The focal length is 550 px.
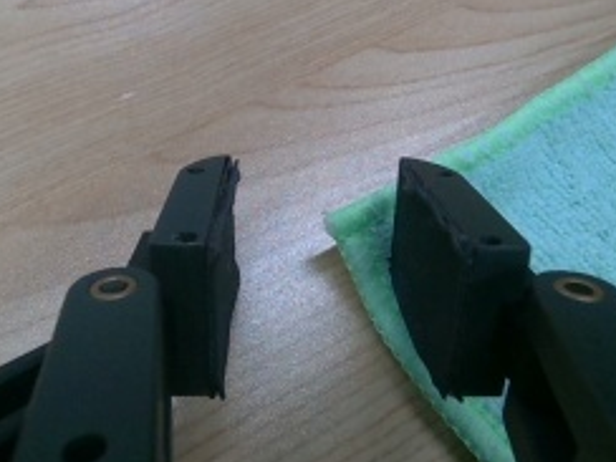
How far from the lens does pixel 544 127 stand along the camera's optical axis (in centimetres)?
12.2

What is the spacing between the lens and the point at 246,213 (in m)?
0.12

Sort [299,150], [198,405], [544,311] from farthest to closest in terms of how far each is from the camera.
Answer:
[299,150] > [198,405] > [544,311]

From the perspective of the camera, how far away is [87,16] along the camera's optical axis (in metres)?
0.13

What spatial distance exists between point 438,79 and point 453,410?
0.260ft

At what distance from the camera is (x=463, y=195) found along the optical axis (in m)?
0.09

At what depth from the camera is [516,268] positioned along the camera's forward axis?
0.07 m

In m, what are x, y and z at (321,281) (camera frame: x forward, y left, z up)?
(0.114, -0.003, -0.010)

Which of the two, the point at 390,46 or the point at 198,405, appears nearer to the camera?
the point at 198,405

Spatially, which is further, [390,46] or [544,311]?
[390,46]

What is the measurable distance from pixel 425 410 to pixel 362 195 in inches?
1.81

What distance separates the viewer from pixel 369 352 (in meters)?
0.11

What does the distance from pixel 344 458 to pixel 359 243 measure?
40mm

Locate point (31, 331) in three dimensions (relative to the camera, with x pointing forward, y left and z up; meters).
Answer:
(0.102, 0.053, -0.019)

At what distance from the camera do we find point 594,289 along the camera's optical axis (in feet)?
0.24

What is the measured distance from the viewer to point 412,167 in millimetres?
96

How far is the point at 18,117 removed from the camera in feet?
0.39

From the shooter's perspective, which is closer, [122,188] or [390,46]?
[122,188]

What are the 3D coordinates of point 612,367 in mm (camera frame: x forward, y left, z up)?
(61, -33, -15)

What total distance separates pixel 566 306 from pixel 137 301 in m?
0.05

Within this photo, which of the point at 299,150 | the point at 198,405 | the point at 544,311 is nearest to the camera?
the point at 544,311

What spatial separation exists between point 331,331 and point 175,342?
0.133 ft
